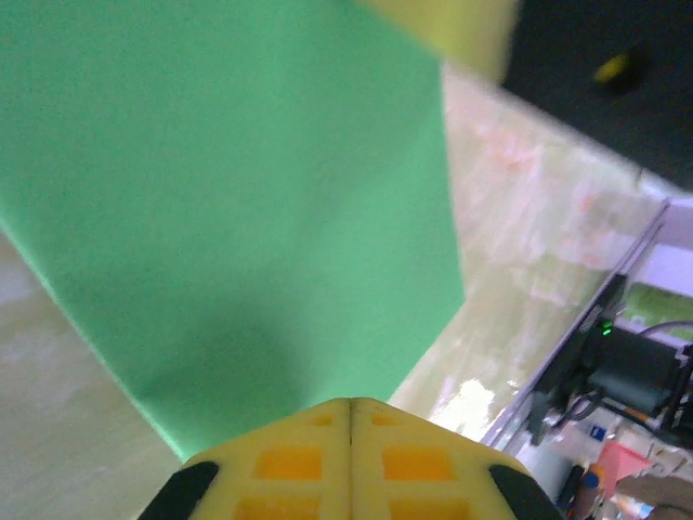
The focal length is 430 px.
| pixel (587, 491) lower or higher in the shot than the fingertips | lower |
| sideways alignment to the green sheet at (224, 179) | 2 cm left |
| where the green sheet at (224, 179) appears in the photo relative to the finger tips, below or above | above |
